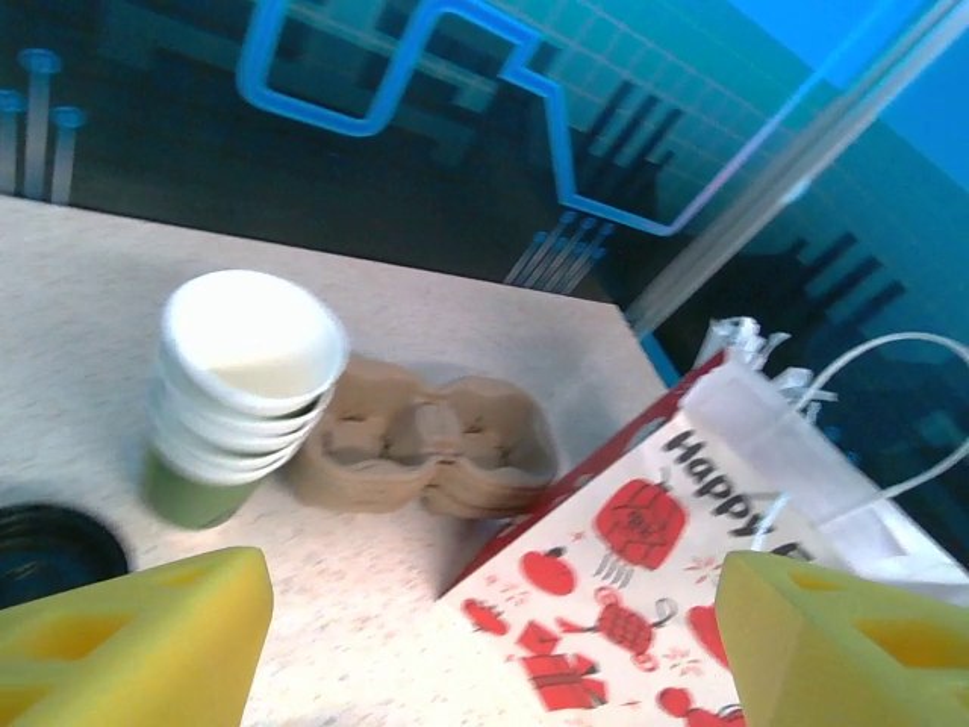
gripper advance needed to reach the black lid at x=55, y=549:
0.162 m.
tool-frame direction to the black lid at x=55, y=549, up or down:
Down.
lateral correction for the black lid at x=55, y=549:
0.235 m left.
